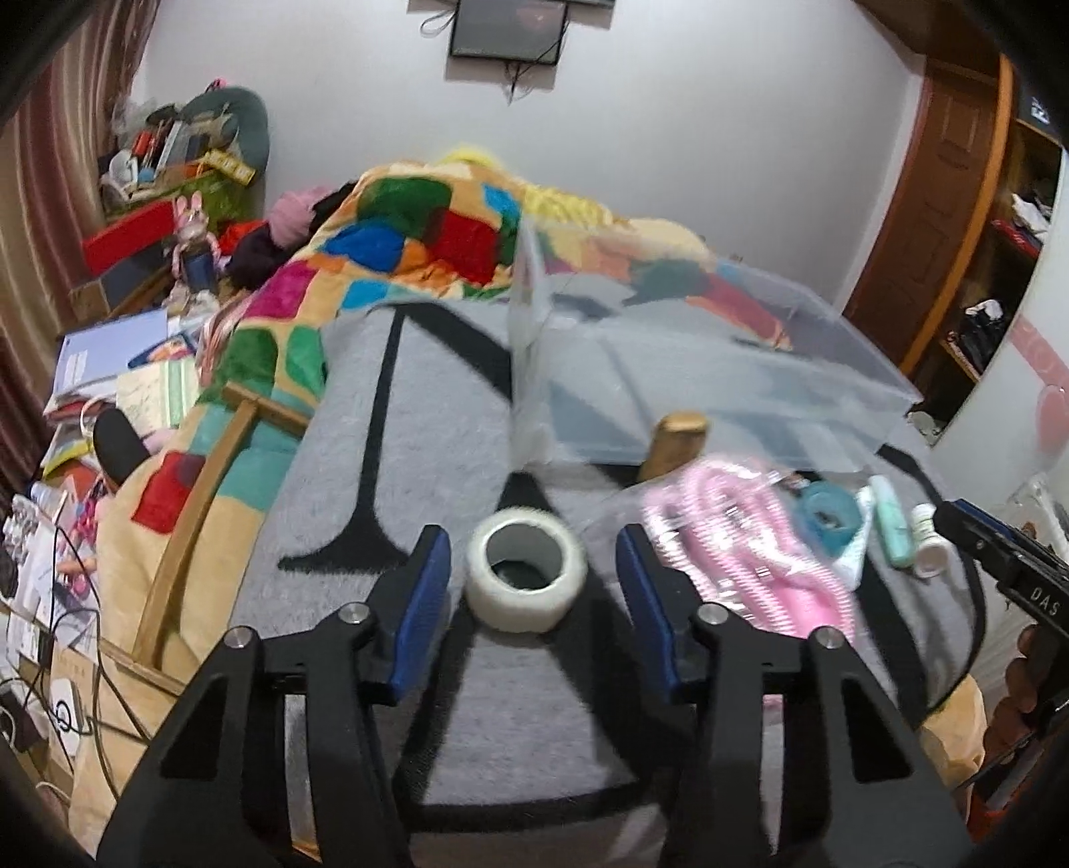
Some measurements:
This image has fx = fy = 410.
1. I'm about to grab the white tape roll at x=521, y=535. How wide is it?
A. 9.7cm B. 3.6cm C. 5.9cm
B.
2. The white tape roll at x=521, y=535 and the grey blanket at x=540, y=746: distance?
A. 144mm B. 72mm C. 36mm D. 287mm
B.
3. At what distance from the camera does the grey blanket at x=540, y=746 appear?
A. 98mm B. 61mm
A.
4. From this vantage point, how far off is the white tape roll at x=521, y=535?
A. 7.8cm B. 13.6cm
B.
